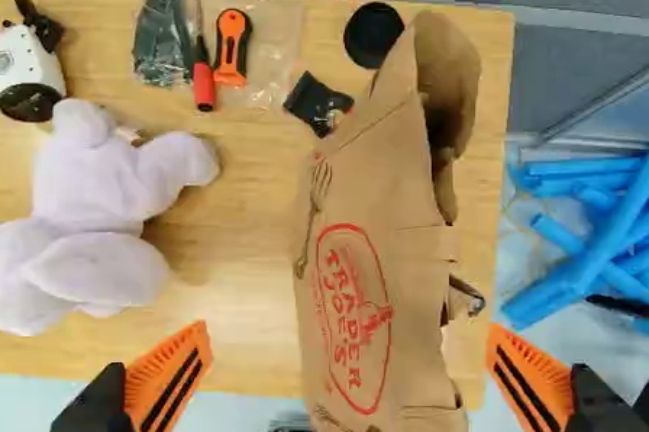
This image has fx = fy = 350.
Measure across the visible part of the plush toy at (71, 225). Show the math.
Physical size ≈ 24.9 cm
Endpoints: (18, 333), (117, 133)
Size in pixels = √((117 − 18)² + (333 − 133)²) = 223 px
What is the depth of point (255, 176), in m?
0.510
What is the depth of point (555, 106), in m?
0.918
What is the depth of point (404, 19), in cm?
50.4
